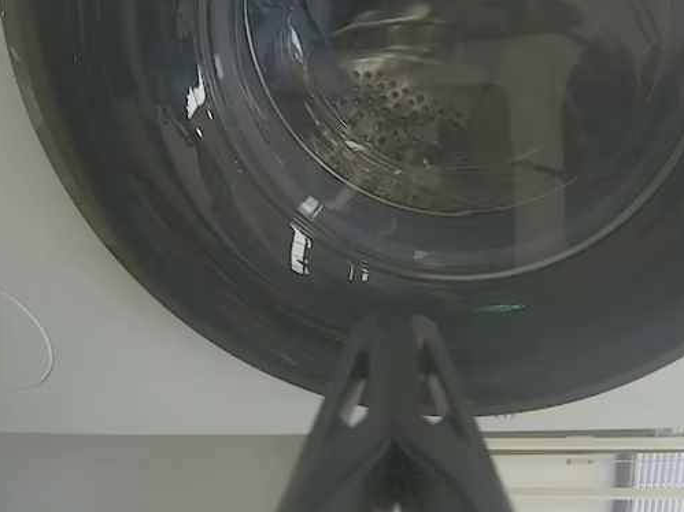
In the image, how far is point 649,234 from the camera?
1.303 ft

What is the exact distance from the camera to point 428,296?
44.7 centimetres

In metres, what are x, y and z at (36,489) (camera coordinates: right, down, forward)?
(-0.316, 0.245, 0.725)

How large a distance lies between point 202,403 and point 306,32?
12.04 inches

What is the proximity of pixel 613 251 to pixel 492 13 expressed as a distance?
0.165 meters

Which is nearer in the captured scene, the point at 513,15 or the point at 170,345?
the point at 513,15

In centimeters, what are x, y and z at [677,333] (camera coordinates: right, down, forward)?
(21.3, 5.0, 40.3)

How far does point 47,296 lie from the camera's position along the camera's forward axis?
52.2 centimetres

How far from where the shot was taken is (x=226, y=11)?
0.406 meters

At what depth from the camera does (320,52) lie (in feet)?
1.366

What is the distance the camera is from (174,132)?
412 mm

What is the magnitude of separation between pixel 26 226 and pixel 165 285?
12.4cm

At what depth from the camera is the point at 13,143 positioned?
45.8 centimetres

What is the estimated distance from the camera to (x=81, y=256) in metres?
0.497

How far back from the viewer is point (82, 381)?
0.562 m

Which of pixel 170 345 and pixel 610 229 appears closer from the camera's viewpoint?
pixel 610 229

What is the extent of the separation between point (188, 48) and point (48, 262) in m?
0.204

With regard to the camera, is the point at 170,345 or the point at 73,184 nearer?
the point at 73,184

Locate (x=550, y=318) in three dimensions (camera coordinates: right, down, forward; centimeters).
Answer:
(13.8, 4.2, 43.1)

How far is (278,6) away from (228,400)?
0.306 metres

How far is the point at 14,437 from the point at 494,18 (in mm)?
611
